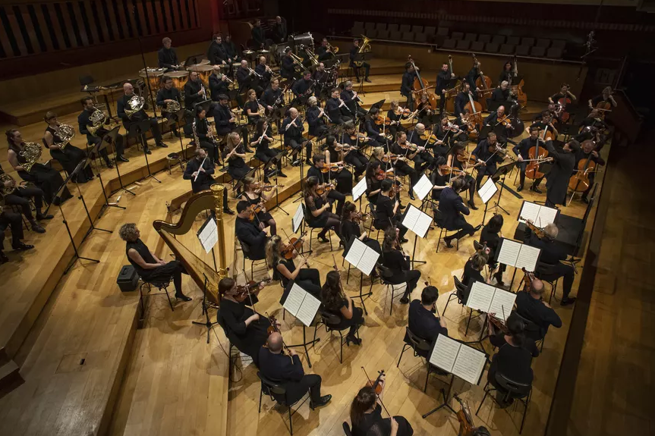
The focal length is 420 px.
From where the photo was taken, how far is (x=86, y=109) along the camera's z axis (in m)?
7.42

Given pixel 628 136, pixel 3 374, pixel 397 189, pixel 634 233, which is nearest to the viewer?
pixel 3 374

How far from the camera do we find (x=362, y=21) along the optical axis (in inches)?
651

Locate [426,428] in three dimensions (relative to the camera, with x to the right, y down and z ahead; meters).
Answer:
(0.99, 2.10, 4.18)

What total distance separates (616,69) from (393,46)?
6.86 meters

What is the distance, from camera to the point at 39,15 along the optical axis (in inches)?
387

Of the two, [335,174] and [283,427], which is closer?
[283,427]

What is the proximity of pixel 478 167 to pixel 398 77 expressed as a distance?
7325 millimetres

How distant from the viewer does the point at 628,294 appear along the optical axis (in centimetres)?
676

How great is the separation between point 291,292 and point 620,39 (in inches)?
537

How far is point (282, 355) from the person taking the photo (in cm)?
379

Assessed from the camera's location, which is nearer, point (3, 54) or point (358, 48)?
point (3, 54)

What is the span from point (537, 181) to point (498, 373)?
19.0 feet

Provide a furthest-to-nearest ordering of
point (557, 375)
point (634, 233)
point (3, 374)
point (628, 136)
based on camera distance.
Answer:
point (628, 136), point (634, 233), point (557, 375), point (3, 374)

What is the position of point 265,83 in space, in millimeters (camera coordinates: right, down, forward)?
(-1547, -3360, 10501)

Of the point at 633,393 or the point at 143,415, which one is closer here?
the point at 143,415

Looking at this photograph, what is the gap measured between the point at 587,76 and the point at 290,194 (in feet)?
34.6

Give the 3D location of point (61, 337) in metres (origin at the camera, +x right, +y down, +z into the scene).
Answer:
(-2.86, 1.29, 4.51)

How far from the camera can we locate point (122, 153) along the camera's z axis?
8.07 metres

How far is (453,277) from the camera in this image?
18.5 ft

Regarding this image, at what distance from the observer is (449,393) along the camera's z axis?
178 inches

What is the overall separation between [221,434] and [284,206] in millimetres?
4621

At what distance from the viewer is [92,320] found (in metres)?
4.76
